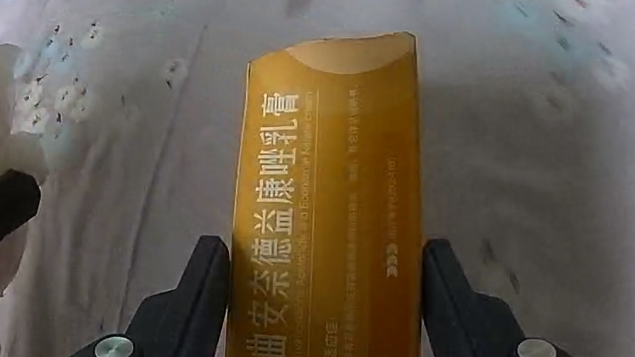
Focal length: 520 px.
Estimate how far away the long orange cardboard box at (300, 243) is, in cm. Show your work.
Real size ≈ 4.2 cm
Endpoints: (231, 241), (422, 249)
Apparent size = sqrt((422 - 231)^2 + (249 - 241)^2) = 191 px
Depth = focal length * real size / apparent size = 520 * 4.2 / 191 = 11.4 cm
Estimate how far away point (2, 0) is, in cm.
40.4
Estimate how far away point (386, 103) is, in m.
0.120
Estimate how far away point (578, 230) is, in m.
0.179
